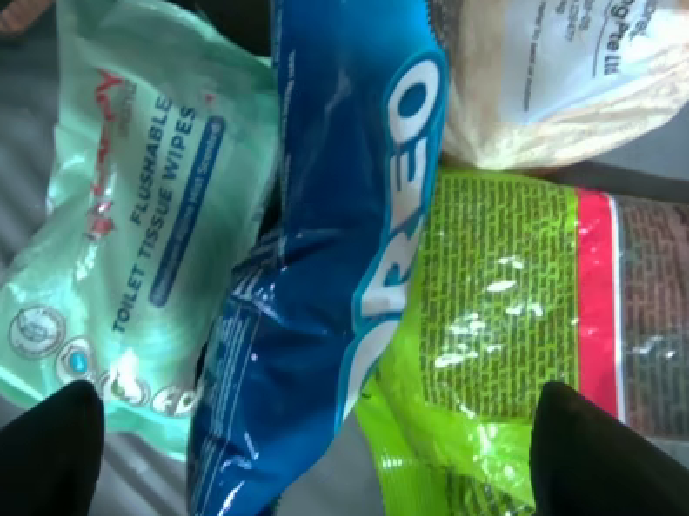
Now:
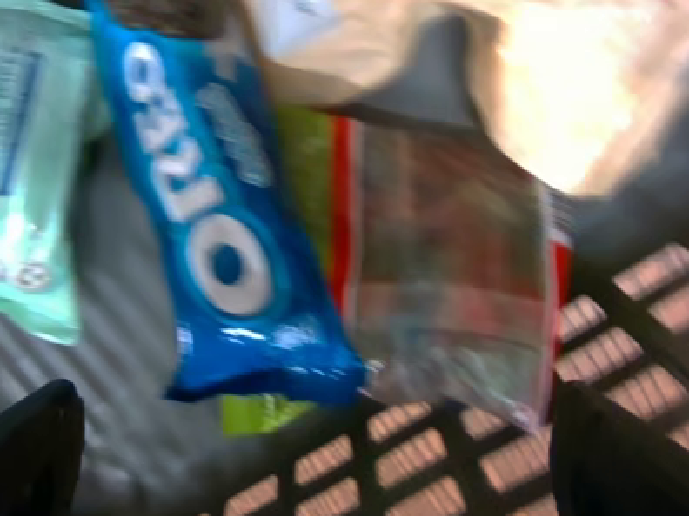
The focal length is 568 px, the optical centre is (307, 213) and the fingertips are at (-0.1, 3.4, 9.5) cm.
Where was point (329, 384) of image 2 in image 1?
out of view
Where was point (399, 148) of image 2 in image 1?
[665, 228]
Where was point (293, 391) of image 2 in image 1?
out of view
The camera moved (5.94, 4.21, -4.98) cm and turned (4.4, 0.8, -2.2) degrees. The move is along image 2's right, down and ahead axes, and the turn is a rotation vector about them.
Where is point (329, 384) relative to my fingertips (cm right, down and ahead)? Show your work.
Match in image 1: out of view, so can't triangulate
Depth ~ 16.9 cm
Right of the camera = (x - centre x) * depth / focal length = (329 - 307) * 16.9 / 568 = 0.7 cm
Down from the camera = (y - centre y) * depth / focal length = (384 - 213) * 16.9 / 568 = 5.1 cm
Offset = (right, down, depth) - fingertips = (0.7, 5.1, 16.9) - (-0.1, 3.4, 9.5) = (0.8, 1.7, 7.4) cm
Between the fingers? no
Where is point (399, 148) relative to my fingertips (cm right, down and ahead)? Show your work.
Match in image 1: (665, 228)
Lens distortion: small
With the camera's turn undone = (665, 228) rotated by (-4.4, -0.8, 2.2) degrees = (654, 285)
Shift in x = 654 - 399 = 255 px
Pixels from centre = 654 - 307 = 347 px
Depth = (focal length * move right - pixels from centre * move ahead) / shift = (568 * 5.94 - 347 * (-4.98)) / 255 = (3373.92 - (-1728.06)) / 255 = 5101.98 / 255 = 20.0 cm
Right of the camera = (x - centre x) * depth / focal length = (399 - 307) * 20.0 / 568 = 3.2 cm
Down from the camera = (y - centre y) * depth / focal length = (148 - 213) * 20.0 / 568 = -2.3 cm
Offset = (right, down, depth) - fingertips = (3.2, -2.3, 20.0) - (-0.1, 3.4, 9.5) = (3.3, -5.7, 10.5) cm
Between the fingers? no
